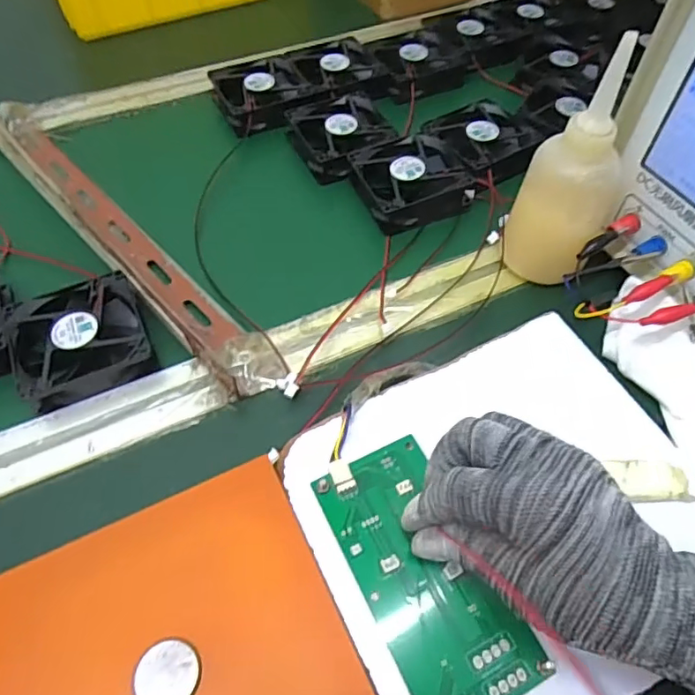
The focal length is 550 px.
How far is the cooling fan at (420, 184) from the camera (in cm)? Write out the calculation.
Opposite edges: (359, 198), (464, 163)
Physical size ~ 9.2 cm
Apparent size = sqrt((464 - 359)**2 + (198 - 163)**2) = 111 px
Depth = focal length * physical size / apparent size = 550 * 9.2 / 111 = 45.6 cm
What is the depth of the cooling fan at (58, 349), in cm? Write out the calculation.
Opposite edges: (12, 373), (146, 326)
Physical size ~ 9.4 cm
Apparent size = sqrt((146 - 12)**2 + (373 - 326)**2) = 142 px
Depth = focal length * physical size / apparent size = 550 * 9.4 / 142 = 36.4 cm
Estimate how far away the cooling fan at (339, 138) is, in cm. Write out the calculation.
Opposite edges: (298, 155), (372, 101)
Physical size ~ 8.3 cm
Apparent size = sqrt((372 - 298)**2 + (155 - 101)**2) = 92 px
Depth = focal length * physical size / apparent size = 550 * 8.3 / 92 = 49.6 cm
